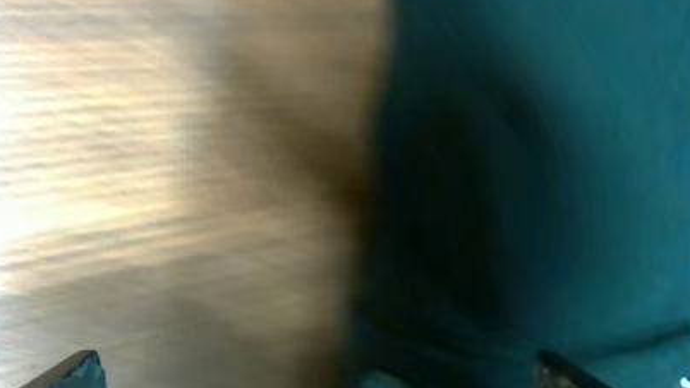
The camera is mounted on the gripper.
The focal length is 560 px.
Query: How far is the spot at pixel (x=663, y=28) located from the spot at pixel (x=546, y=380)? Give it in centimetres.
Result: approximately 15.3 centimetres
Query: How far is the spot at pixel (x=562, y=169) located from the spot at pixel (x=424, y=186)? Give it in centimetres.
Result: approximately 4.3 centimetres
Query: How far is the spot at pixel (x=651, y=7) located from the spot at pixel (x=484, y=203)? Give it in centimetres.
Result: approximately 9.8 centimetres
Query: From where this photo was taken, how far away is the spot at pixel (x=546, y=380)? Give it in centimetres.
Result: approximately 9.6 centimetres
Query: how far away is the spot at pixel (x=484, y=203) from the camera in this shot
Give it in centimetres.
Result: approximately 15.8 centimetres
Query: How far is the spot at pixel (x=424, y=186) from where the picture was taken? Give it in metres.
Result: approximately 0.156 metres
